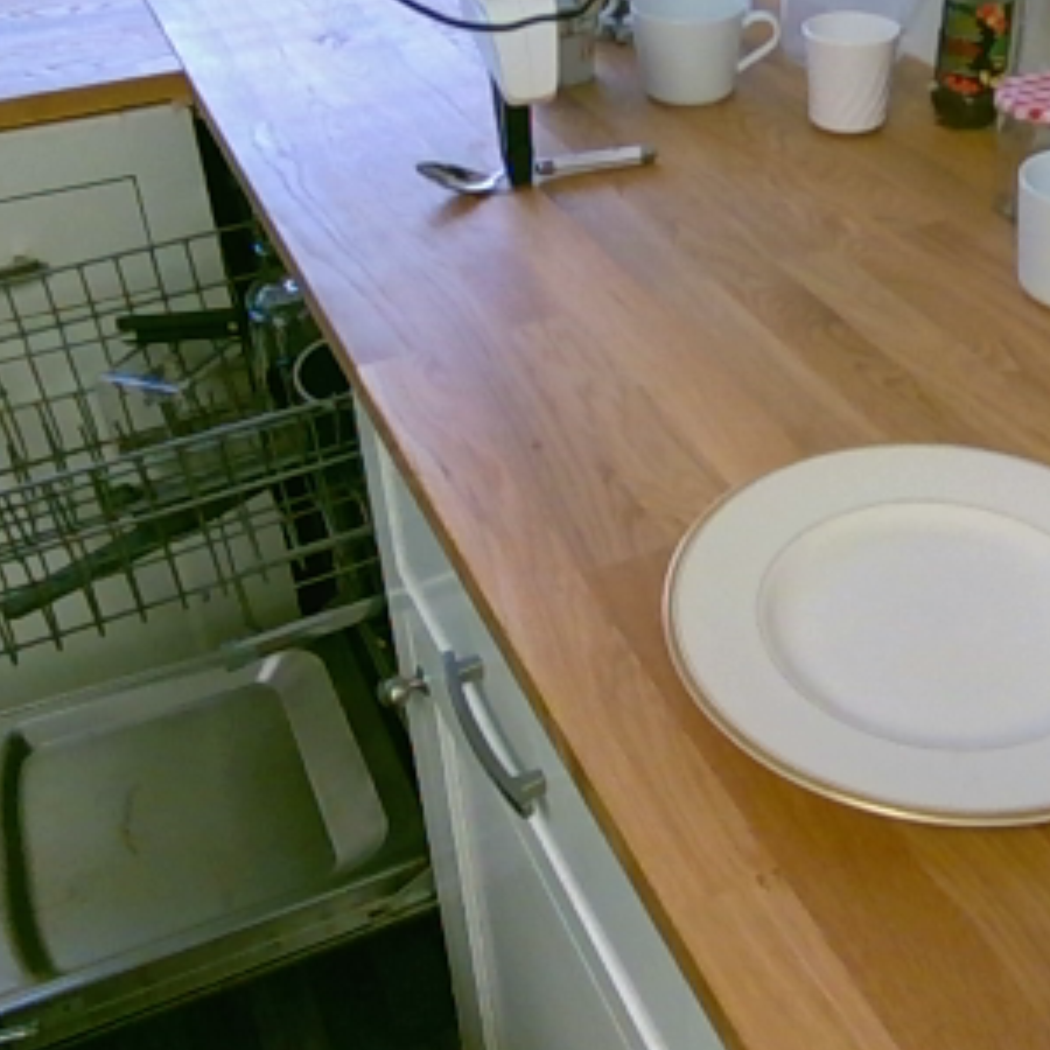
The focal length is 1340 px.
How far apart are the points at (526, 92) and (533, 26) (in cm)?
4.6
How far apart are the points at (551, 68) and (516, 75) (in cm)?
2.5
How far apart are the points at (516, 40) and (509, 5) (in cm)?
2.3
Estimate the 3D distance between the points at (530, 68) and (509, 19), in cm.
3.6
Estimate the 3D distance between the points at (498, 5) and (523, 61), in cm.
4.0
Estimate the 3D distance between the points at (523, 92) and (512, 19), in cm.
5.0
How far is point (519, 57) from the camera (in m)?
0.92
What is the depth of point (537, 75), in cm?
93.2
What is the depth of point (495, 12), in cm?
91.0
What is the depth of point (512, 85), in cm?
93.1
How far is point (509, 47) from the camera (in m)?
0.92
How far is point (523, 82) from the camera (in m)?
0.93
